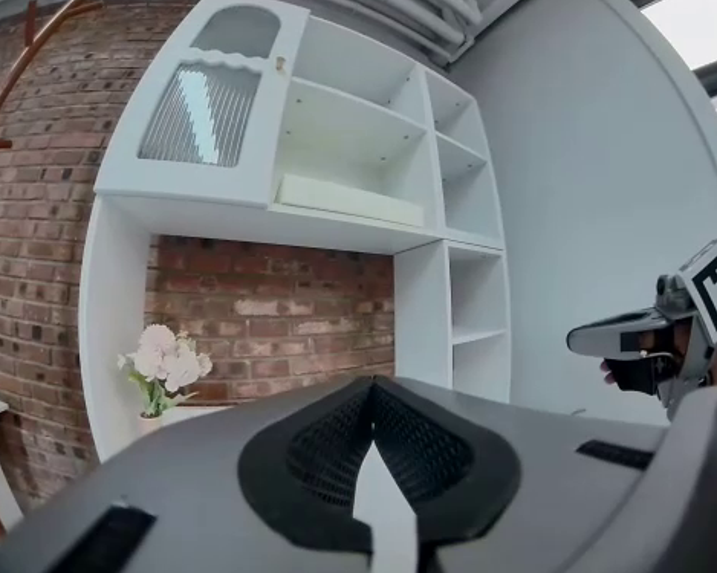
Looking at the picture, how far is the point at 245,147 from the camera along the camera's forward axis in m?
0.332

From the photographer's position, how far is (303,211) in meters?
0.393

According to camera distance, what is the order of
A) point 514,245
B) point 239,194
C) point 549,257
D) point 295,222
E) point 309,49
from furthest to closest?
point 514,245 → point 549,257 → point 309,49 → point 295,222 → point 239,194

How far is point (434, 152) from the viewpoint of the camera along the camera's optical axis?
550mm

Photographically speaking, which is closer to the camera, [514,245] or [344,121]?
[344,121]

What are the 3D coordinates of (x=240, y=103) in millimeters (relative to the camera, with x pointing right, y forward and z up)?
(-226, 329, 335)

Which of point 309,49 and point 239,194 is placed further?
point 309,49

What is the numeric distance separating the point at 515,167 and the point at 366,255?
0.859 metres

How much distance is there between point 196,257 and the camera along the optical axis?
1.848ft

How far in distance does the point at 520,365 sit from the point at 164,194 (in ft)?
4.287

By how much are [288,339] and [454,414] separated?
2.140ft

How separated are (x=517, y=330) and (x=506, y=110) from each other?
1.117 meters

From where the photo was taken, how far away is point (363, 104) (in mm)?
460

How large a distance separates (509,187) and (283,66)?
1.061 metres

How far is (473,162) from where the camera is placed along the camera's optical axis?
0.682 meters

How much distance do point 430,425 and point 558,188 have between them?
1127 millimetres

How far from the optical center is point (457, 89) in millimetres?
645

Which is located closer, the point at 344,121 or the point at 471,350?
the point at 344,121

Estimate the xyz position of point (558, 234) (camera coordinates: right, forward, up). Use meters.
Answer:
(0.820, 0.747, 0.194)

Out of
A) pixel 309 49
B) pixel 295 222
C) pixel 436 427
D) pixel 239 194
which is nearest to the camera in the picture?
pixel 436 427

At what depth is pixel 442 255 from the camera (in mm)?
544

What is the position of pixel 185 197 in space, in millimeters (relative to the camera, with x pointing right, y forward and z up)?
(-272, 299, 131)

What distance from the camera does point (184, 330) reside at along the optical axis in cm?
54.5
